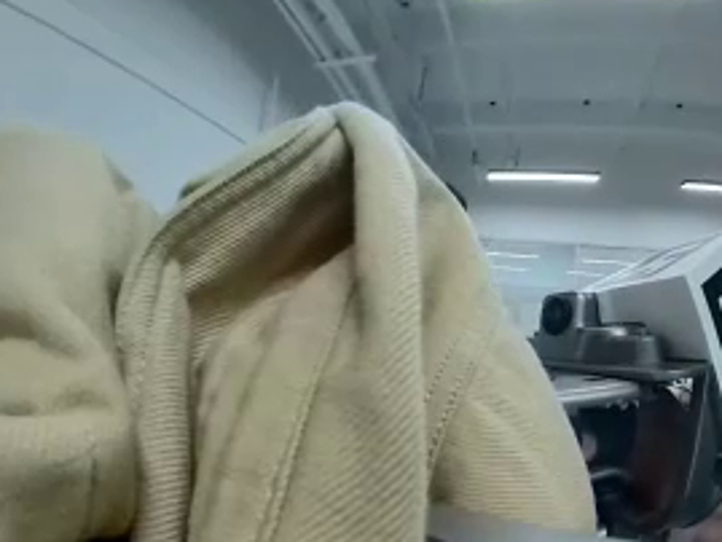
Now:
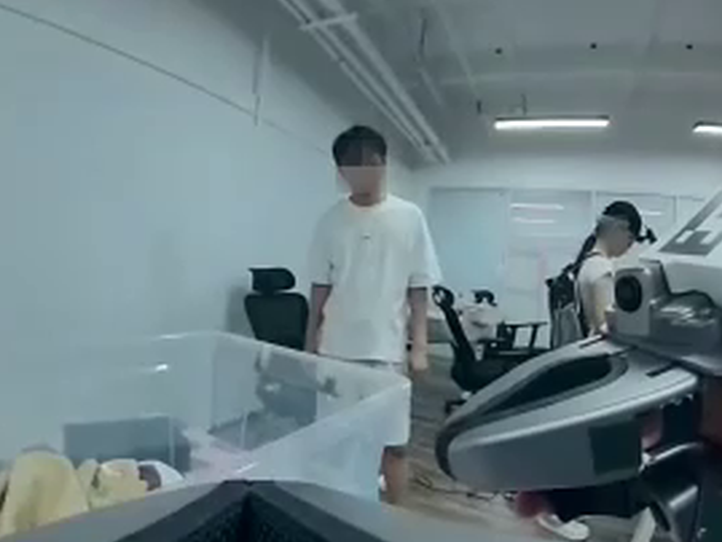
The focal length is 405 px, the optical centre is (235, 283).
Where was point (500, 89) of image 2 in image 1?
[496, 141]
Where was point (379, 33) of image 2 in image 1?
[382, 78]
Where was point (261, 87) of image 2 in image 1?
[269, 124]
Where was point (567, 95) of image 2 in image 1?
[558, 149]
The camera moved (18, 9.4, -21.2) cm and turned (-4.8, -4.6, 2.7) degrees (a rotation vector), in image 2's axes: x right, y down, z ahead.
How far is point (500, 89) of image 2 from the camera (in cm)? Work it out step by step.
In image 1: (496, 141)
Lens distortion: too large to triangulate
Depth ~ 405.9 cm
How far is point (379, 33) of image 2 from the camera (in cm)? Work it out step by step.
In image 1: (382, 78)
Lens distortion: too large to triangulate
Depth ~ 332.7 cm
